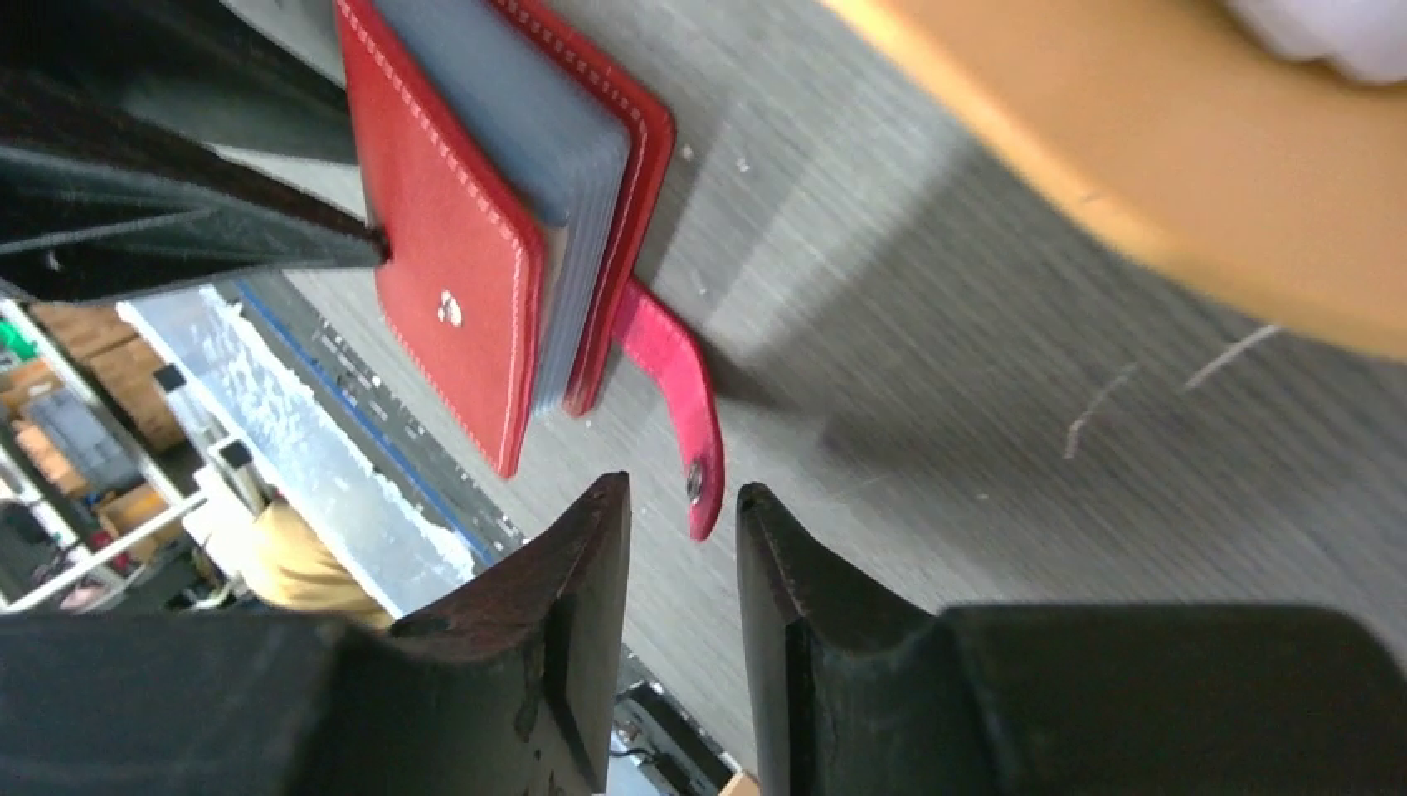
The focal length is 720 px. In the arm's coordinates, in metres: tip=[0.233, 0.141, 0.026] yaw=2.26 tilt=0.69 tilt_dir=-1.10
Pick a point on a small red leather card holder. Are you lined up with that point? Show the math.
Small red leather card holder: at (462, 272)
Spot straight below the gripper: (703, 472)
Gap right in the image ≈ -0.046 m
Gap up in the image ≈ 0.040 m
Image right, in the arm's axes = (cos(yaw), sin(yaw)) = (cos(2.26), sin(2.26)) = (-0.636, 0.772)
Image up, in the arm's axes = (-sin(yaw), cos(yaw)) = (-0.772, -0.636)
Move = gap right × image right + gap up × image up = -0.046 × (-0.636, 0.772) + 0.040 × (-0.772, -0.636) = (-0.002, -0.061) m
Target = tip + move = (0.233, 0.141) + (-0.002, -0.061) = (0.231, 0.080) m
Length of the move = √((-0.002)² + (-0.061)²) = 0.061 m
Lined up (within 0.02 m)? 0.061 ≥ 0.02, so no
